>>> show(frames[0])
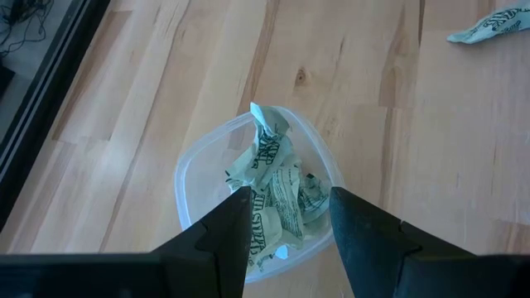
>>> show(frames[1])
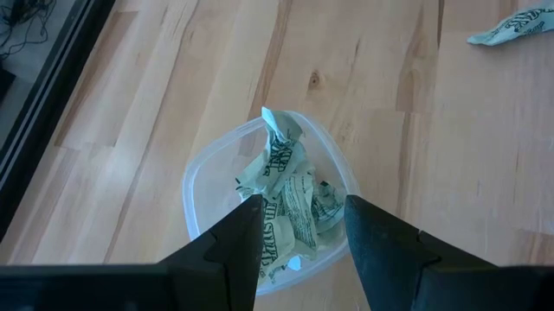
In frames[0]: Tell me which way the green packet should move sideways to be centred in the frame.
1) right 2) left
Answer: 2
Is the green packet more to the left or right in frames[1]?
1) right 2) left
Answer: 1
